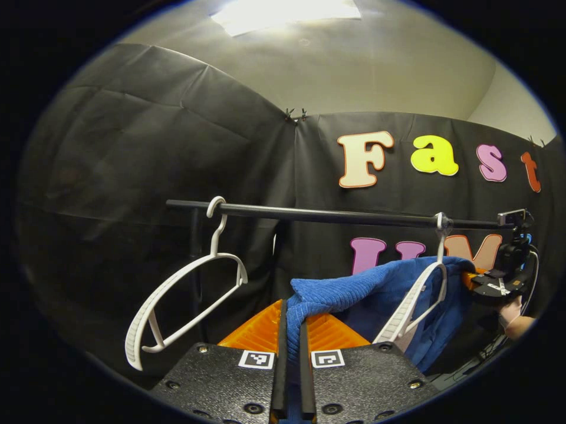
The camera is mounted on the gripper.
Input: Can you tell if the black rail near (328, 215) is closer to the camera than pixel (292, 129)? Return a boolean.
Output: true
Input: How far is pixel (254, 116) from me, looking through this camera?
Output: 29.8 in
Input: Camera-to-pixel (302, 103) range?
Output: 42.8 in
